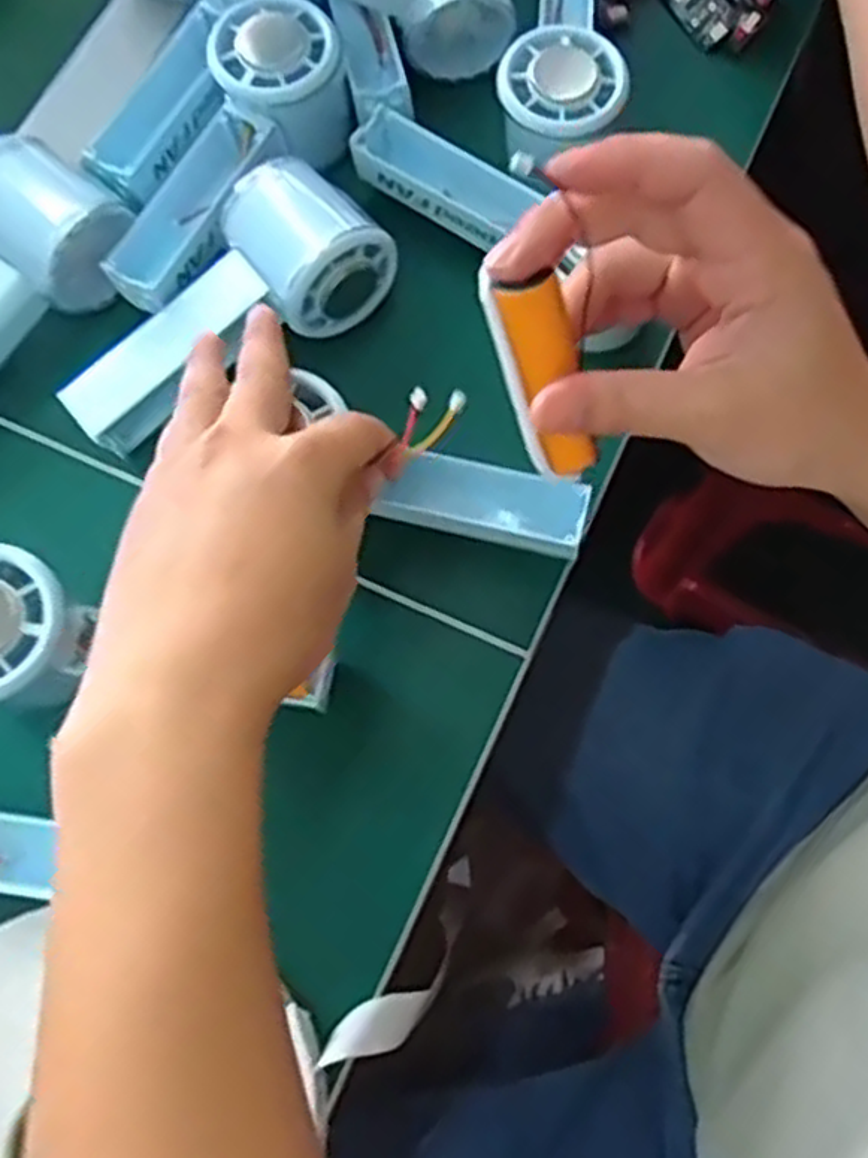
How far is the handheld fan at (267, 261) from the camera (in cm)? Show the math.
Edge pixels: (343, 192), (119, 457)
Physical size ≈ 15.3 cm
Size in the image = sqrt((343 - 119)^2 + (457 - 192)^2) = 347 px
Focal length ≈ 950 px
Distance from the camera = focal length * physical size / size in the image = 950 * 15.3 / 347 = 41.9 cm
